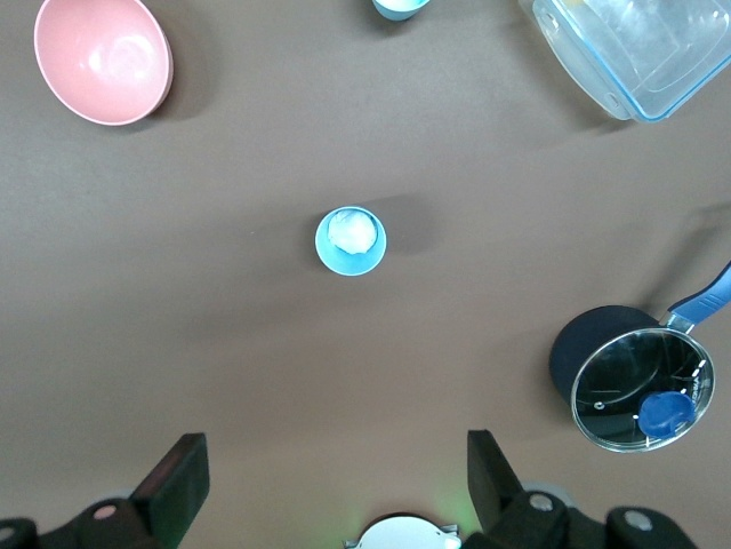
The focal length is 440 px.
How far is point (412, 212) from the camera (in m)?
0.552
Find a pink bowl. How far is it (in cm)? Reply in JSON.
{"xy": [103, 50], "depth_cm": 48.4}
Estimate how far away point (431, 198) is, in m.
0.547
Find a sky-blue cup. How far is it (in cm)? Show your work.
Location: (346, 263)
Opposite edges: (315, 240), (386, 240)
Size in the image = 386 - 315 = 71 px
Real size: about 8.6 cm
Depth = focal length * real size / size in the image = 440 * 8.6 / 71 = 53.3 cm
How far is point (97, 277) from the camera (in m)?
0.575
